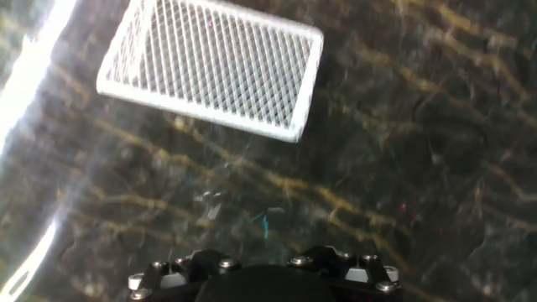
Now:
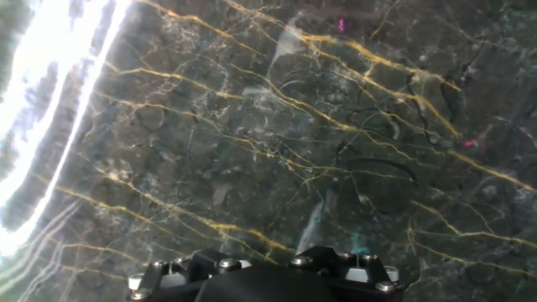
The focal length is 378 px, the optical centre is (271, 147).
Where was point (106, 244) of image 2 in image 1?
out of view
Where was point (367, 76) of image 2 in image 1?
[332, 218]
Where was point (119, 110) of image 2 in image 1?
[101, 232]
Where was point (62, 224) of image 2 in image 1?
out of view
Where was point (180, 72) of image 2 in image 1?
[165, 203]
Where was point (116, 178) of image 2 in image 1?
[89, 295]
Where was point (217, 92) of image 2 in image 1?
[197, 222]
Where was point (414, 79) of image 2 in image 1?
[371, 223]
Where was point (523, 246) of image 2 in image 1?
out of view
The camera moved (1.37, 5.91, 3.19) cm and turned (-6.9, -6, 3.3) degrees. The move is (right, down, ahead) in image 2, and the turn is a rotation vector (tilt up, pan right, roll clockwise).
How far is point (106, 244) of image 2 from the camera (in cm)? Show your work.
Same point in image 1: out of view, so can't triangulate
Depth ≈ 29.3 cm
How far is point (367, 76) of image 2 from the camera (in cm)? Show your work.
Same point in image 1: (332, 218)
Lens distortion: small
With the camera's turn undone = (332, 218) rotated by (6.9, 6, -3.3) degrees = (375, 168)
Shift in y = 168 − 76 = 92 px
Pixels from centre = 168 − 147 = 21 px
Depth = (focal length × move down − pixels from centre × move ahead) ÷ shift = (378 × 5.91 − 21 × 3.19) ÷ 92 = (2233.98 − 66.99) ÷ 92 = 2166.99 ÷ 92 = 23.6 cm
